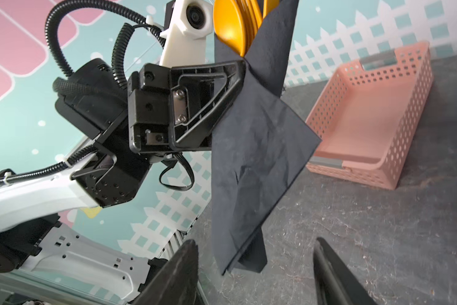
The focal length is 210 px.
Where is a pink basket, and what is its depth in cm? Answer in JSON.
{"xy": [364, 117], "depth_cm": 50.8}
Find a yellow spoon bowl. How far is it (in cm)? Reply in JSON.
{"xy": [228, 21], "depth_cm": 15.2}
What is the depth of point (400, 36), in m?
0.526
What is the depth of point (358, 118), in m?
0.517
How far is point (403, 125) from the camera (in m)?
0.351
